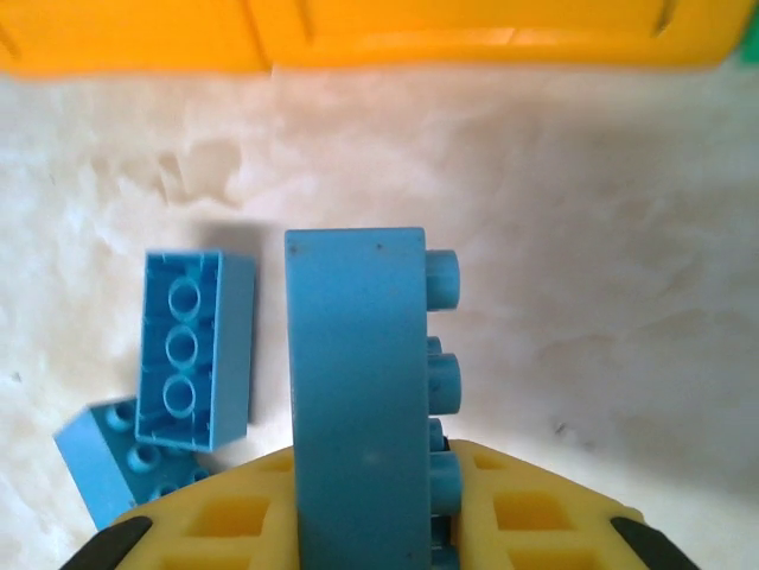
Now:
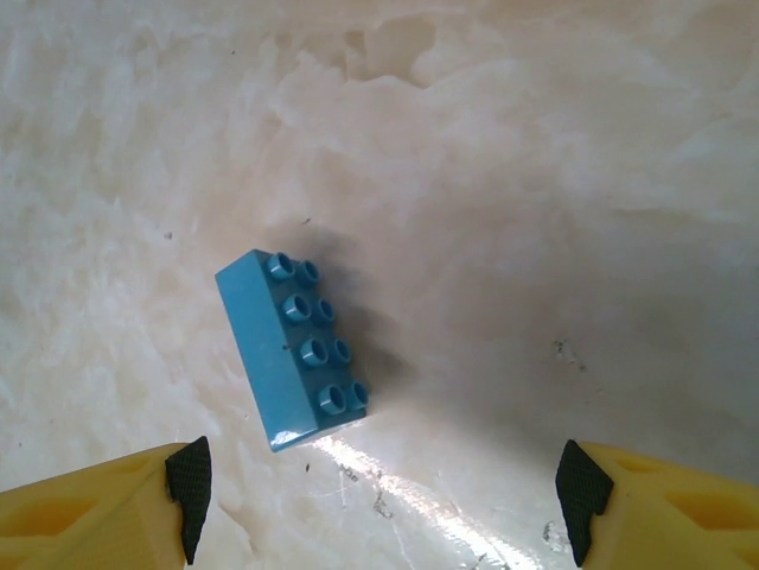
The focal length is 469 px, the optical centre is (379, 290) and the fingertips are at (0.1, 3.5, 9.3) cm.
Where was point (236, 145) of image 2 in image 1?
[70, 277]
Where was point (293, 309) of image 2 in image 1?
[137, 461]
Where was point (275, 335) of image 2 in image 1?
[122, 494]
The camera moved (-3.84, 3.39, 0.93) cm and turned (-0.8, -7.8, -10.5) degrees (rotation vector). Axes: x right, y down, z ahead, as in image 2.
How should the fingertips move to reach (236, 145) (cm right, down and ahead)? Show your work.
Same point in image 1: (70, 277)
Lens distortion: small
With the camera's turn undone = (70, 277) rotated by (0.8, 7.8, 10.5) degrees = (161, 225)
Parallax in y = 225 - 145 = 80 px
Pixels from centre = 225 - 290 = -65 px
Depth = (focal length × move down - pixels from centre × move ahead) / parallax = (469 × 3.39 - (-65) × 0.93) / 80 = (1589.91 - (-60.45)) / 80 = 1650.36 / 80 = 20.6 cm
Right of the camera = (x - centre x) × depth / focal length = (236 - 379) × 20.6 / 469 = -6.3 cm
Down from the camera = (y - centre y) × depth / focal length = (145 - 290) × 20.6 / 469 = -6.4 cm
From the fingertips = (right, down, depth) - fingertips = (-6.3, -6.4, 20.6) - (0.1, 3.5, 9.3) = (-6.4, -9.9, 11.3) cm
Is that point where the fingertips would close? no
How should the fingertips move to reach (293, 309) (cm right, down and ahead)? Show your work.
Same point in image 1: (137, 461)
Lens distortion: small
With the camera's turn undone = (137, 461) rotated by (0.8, 7.8, 10.5) degrees = (189, 405)
Parallax in x = 189 - 293 = -104 px
Pixels from centre = 189 - 379 = -190 px
Depth = (focal length × move right - pixels from centre × move ahead) / parallax = (469 × (-3.84) - (-190) × 0.93) / (-104) = (-1800.96 - (-176.7)) / (-104) = -1624.26 / (-104) = 15.6 cm
Right of the camera = (x - centre x) × depth / focal length = (293 - 379) × 15.6 / 469 = -2.9 cm
Down from the camera = (y - centre y) × depth / focal length = (309 - 290) × 15.6 / 469 = 0.6 cm
From the fingertips = (right, down, depth) - fingertips = (-2.9, 0.6, 15.6) - (0.1, 3.5, 9.3) = (-3.0, -2.9, 6.3) cm
Is that point where the fingertips would close? no
